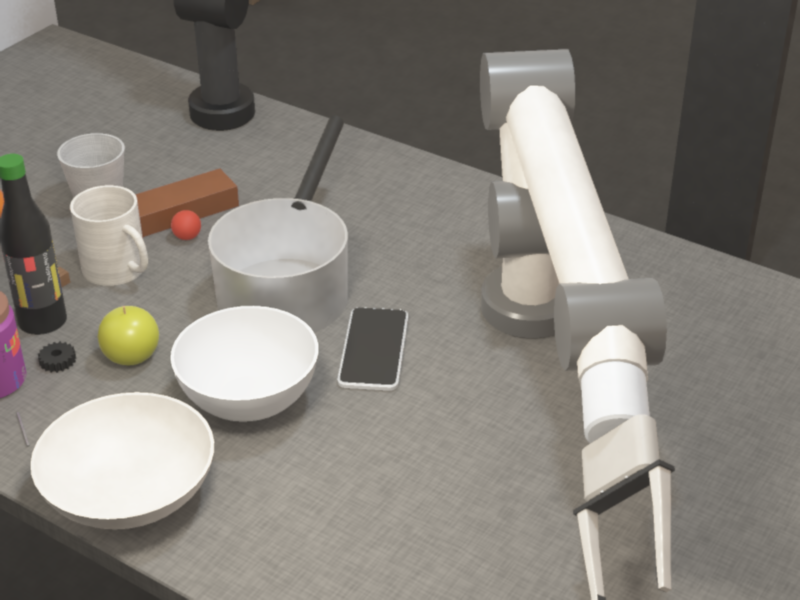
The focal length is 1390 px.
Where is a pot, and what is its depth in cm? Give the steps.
Location: (285, 250)
Opposite edges: (212, 228), (343, 223)
Size in the image = sqrt((343 - 212)**2 + (228 - 223)**2) = 131 px
Physical size ~ 16.2 cm
Depth = focal length * physical size / size in the image = 1390 * 16.2 / 131 = 171.9 cm
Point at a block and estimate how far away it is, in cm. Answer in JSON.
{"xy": [186, 196], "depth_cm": 187.7}
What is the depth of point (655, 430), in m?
1.328
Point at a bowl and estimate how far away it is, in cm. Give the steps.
Location: (245, 362)
Opposite edges: (172, 363), (316, 363)
Size in the image = 316 - 172 = 144 px
Physical size ~ 16.3 cm
Depth = focal length * physical size / size in the image = 1390 * 16.3 / 144 = 157.3 cm
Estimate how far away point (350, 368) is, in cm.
162.9
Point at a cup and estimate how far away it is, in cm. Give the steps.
Location: (92, 161)
Opposite edges: (63, 169), (123, 156)
Size in the image = sqrt((123 - 63)**2 + (169 - 156)**2) = 61 px
Physical size ~ 8.2 cm
Depth = focal length * physical size / size in the image = 1390 * 8.2 / 61 = 186.9 cm
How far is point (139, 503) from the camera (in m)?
1.463
